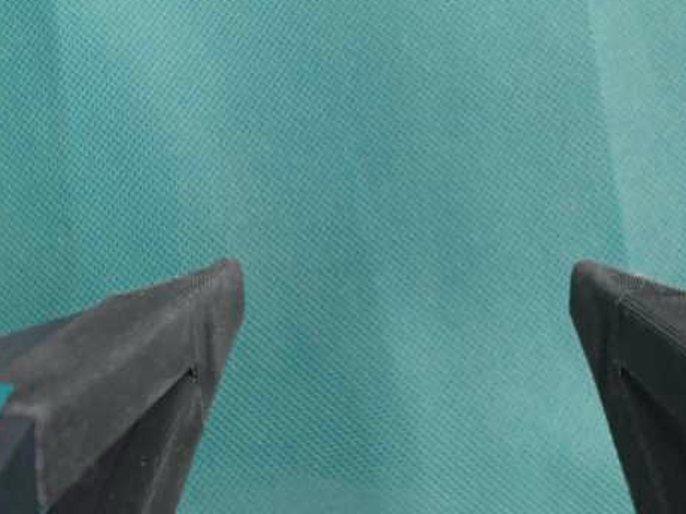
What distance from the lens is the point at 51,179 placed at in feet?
0.721

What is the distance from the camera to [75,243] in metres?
0.218

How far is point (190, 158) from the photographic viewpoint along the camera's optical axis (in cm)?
21.9

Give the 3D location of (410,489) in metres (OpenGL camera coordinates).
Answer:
(0.015, -0.051, -0.210)

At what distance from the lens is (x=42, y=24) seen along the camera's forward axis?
223 mm

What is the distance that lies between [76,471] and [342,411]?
112mm

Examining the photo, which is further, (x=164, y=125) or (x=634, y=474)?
(x=164, y=125)

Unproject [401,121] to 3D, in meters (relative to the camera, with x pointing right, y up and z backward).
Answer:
(0.014, 0.031, -0.218)

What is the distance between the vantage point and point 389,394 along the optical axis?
212 mm

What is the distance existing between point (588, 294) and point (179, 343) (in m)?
0.066

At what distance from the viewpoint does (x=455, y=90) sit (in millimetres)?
218

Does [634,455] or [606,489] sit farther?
[606,489]

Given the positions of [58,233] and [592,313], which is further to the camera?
[58,233]

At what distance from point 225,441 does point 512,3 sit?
120mm

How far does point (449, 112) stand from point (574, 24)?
35mm

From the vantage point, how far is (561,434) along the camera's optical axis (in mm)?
209

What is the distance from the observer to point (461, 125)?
0.217m

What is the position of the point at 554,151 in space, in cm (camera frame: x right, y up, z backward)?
(4.8, 2.4, -21.5)

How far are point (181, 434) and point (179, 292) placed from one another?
0.068ft

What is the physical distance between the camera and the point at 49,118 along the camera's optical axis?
0.726 ft
